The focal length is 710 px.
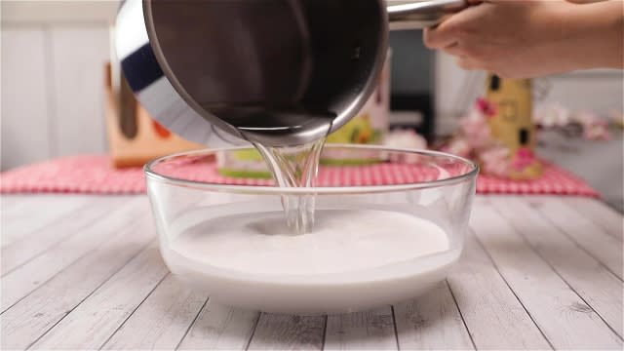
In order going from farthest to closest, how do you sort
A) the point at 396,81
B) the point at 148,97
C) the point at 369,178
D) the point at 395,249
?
the point at 396,81
the point at 369,178
the point at 148,97
the point at 395,249

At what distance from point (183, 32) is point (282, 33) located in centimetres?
14

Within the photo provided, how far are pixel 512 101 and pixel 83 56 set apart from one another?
3.60 ft

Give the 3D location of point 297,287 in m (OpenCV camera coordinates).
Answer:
(-0.01, 0.09, 0.55)

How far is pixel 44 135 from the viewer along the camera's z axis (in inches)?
74.6

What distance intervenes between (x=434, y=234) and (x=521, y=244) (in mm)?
296

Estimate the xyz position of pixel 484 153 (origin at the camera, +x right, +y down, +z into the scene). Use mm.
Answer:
(331, -42, 1372)

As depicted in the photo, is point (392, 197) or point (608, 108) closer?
point (392, 197)

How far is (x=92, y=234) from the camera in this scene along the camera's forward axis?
954 millimetres

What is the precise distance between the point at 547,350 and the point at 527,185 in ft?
2.42

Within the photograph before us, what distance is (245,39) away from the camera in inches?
35.6

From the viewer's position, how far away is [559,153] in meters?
1.63

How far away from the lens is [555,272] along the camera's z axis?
773 mm

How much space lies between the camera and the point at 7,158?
1.90 metres

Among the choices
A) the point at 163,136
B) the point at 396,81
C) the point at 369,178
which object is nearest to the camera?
the point at 369,178

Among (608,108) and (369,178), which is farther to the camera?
(608,108)

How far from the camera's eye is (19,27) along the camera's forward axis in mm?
1840

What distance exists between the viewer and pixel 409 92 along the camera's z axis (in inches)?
69.8

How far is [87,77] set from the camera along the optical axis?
73.3 inches

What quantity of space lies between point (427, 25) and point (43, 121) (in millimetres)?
1339

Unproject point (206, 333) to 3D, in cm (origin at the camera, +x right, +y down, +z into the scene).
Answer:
(-9, 13, 59)

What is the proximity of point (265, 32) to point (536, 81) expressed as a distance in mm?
1057

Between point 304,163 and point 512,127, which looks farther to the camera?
point 512,127
